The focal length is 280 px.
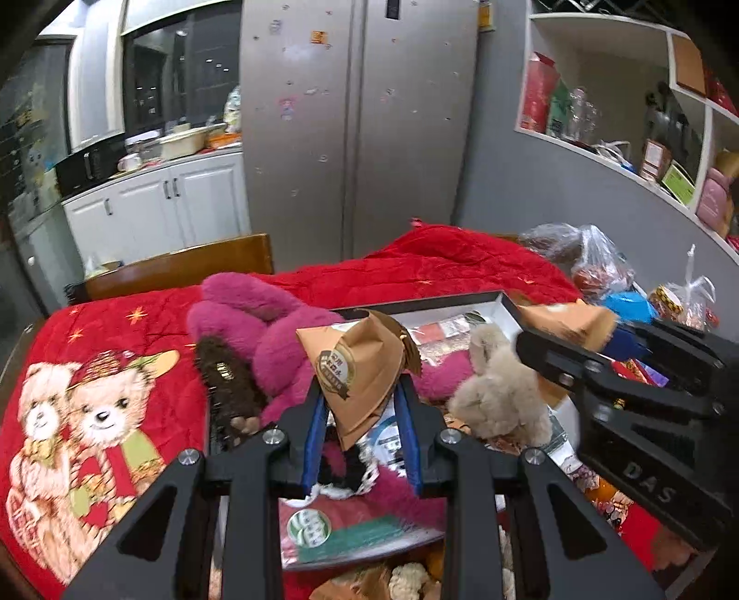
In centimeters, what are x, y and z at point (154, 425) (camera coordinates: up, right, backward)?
(-10.7, -19.0, -19.2)

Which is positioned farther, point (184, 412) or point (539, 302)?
point (539, 302)

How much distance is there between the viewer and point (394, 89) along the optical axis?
0.812 m

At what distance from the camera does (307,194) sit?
103.6 cm

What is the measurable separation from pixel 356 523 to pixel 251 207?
111.0cm

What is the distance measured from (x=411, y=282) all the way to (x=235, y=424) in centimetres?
28.4

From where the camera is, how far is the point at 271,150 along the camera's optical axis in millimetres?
884

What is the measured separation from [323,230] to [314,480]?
1.162m

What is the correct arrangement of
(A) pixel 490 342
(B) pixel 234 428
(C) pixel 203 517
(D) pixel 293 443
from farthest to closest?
(A) pixel 490 342 → (B) pixel 234 428 → (D) pixel 293 443 → (C) pixel 203 517

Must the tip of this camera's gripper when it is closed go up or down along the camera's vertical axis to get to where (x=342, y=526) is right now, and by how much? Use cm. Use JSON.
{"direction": "down", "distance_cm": 11.2}

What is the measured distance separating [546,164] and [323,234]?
91.5cm

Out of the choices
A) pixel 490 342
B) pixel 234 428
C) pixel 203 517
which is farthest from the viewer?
pixel 490 342

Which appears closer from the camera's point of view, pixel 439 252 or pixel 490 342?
pixel 490 342

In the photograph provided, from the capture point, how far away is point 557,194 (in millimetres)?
686

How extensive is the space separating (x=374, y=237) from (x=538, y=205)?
0.699m

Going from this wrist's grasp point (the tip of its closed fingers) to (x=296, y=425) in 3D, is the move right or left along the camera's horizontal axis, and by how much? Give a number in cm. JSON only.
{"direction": "left", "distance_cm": 2.1}

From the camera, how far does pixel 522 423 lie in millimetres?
166

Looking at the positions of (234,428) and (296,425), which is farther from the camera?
(234,428)

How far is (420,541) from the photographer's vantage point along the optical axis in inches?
4.80

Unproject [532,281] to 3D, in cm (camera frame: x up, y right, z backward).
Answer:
(4.3, 26.5, -38.6)

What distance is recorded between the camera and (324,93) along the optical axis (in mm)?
782

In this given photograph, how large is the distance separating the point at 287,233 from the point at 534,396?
3.699 feet

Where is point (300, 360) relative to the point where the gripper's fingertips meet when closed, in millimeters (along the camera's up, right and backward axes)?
(-1, -43, -63)

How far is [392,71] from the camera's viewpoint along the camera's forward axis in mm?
760

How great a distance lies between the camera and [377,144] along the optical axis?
95.4cm

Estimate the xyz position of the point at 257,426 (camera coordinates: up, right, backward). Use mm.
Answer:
(-80, -71, -173)

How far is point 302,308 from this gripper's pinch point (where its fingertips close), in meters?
0.113
